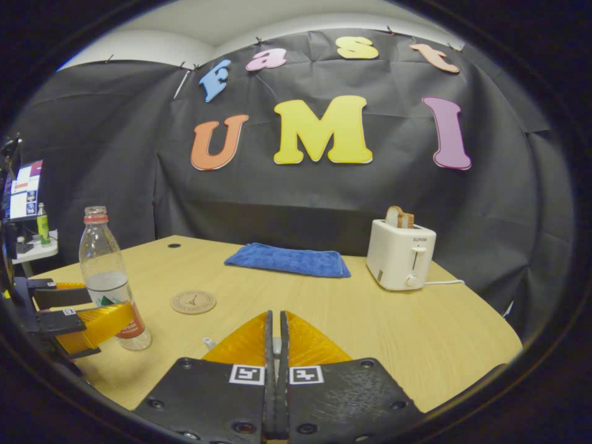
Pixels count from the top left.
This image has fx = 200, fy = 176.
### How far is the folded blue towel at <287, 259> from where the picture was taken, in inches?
The folded blue towel at <287, 259> sits about 22.8 inches away.

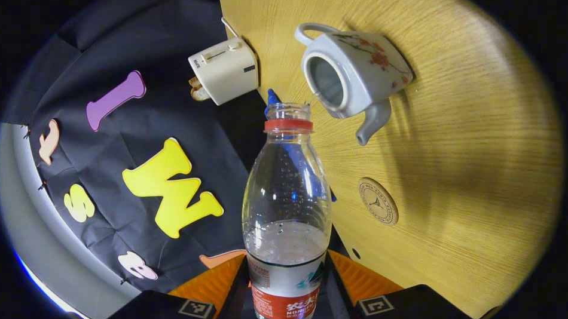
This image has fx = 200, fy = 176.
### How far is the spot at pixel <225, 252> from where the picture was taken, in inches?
The spot at pixel <225, 252> sits about 25.5 inches away.

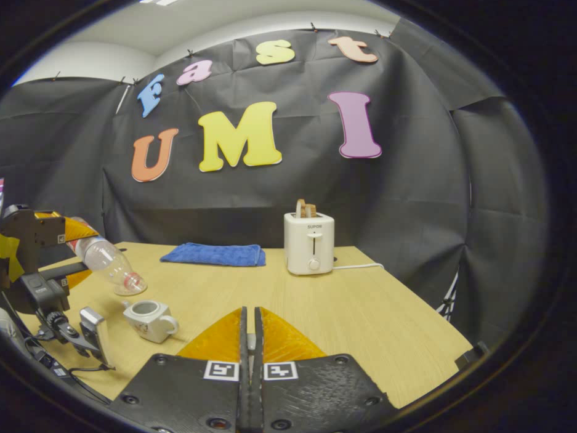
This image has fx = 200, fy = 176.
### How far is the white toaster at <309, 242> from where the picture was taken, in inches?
The white toaster at <309, 242> sits about 19.0 inches away.

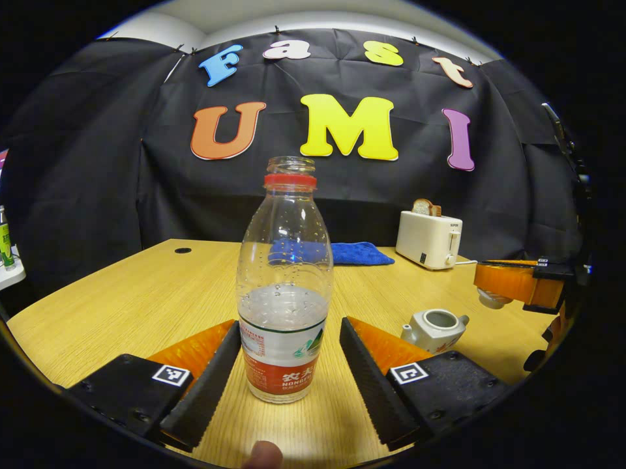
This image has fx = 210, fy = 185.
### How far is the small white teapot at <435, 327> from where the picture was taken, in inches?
The small white teapot at <435, 327> sits about 6.4 inches away.

